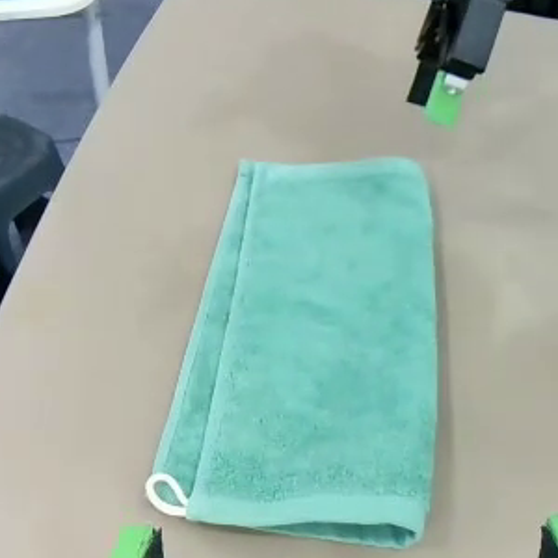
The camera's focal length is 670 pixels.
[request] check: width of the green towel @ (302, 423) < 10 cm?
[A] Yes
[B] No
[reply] [B]
